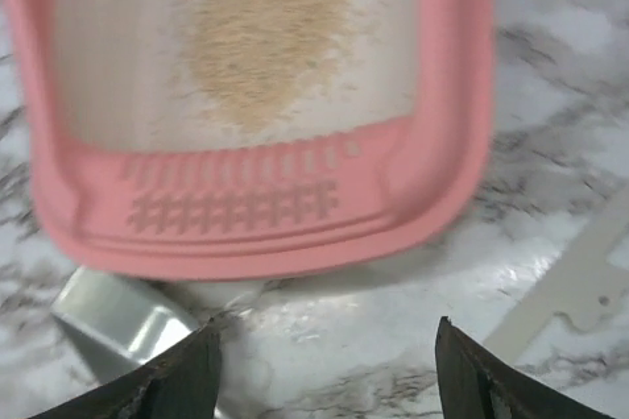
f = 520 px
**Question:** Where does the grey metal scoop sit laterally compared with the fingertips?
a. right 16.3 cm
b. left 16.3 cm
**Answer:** b

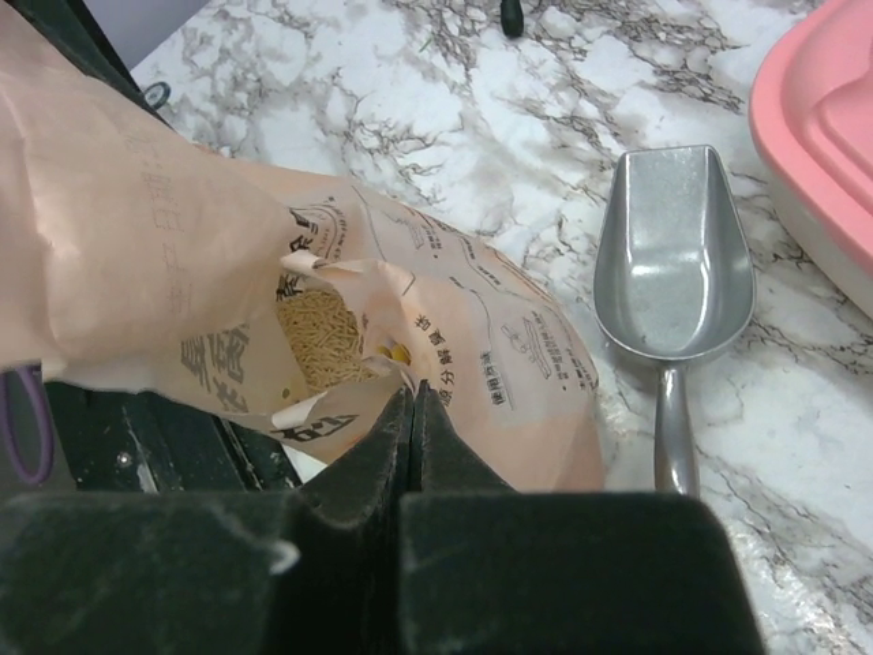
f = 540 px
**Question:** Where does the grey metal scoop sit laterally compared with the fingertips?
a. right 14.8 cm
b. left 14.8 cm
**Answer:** a

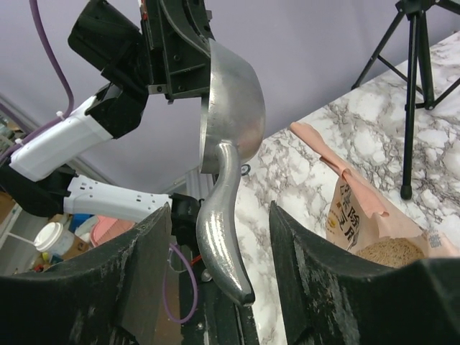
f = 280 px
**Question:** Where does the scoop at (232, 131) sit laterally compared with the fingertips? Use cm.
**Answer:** Right 0.7 cm.

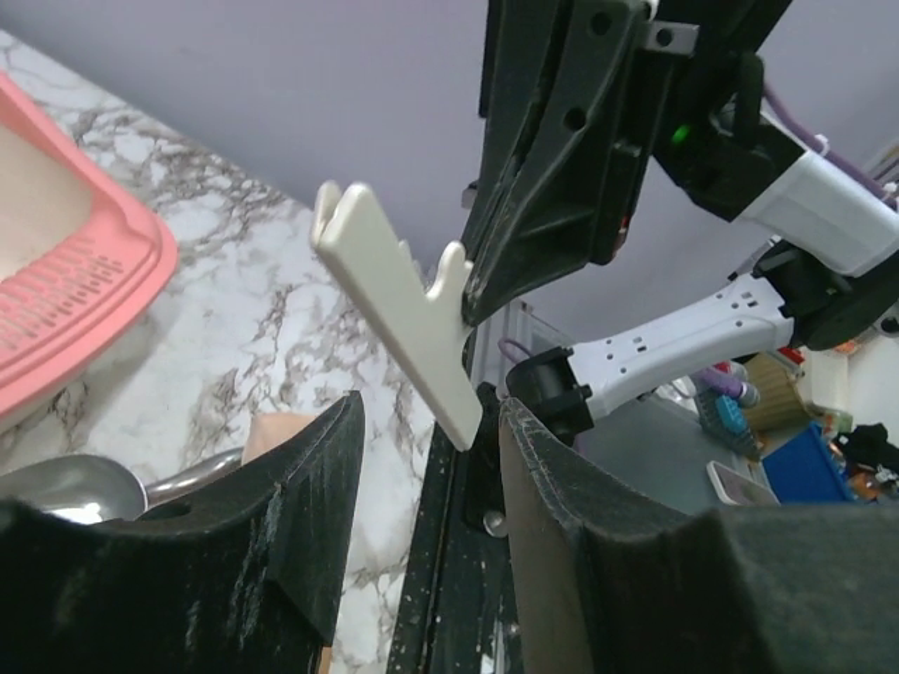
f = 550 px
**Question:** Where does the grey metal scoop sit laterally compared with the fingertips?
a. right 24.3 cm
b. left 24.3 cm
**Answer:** b

